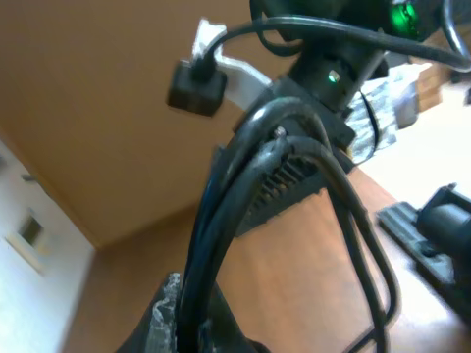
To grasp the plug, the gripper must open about 4 cm.
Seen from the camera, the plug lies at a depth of 23 cm.
